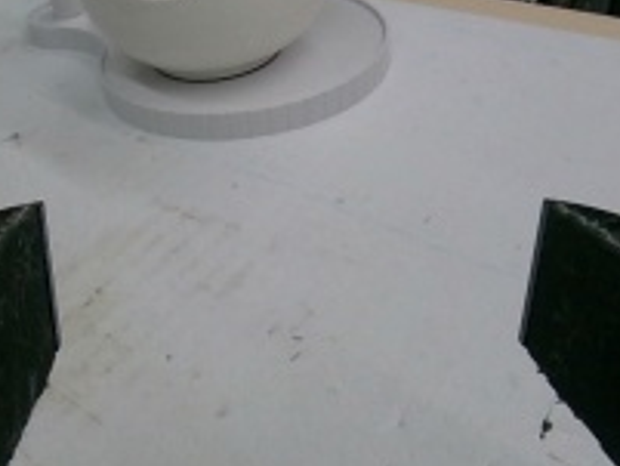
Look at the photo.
Of the two, point <405, 233> and point <485, 84>, the one nearest the camera is point <405, 233>.
A straight line from point <541, 325> to point <485, 84> would be 0.273 m long.
The segment joining point <297, 109> and point <396, 143> has a length of 0.051 m.
The direct distance between point <347, 399> and point <405, 233> works out to 0.084 m.
Of point <541, 325> and point <396, 143>, the one farther from the camera is point <396, 143>.
In terms of distance to the camera, between point <347, 399> and point <501, 112> the larger belongs to point <501, 112>.
The range from the camera to point <297, 109> is 0.336 m.
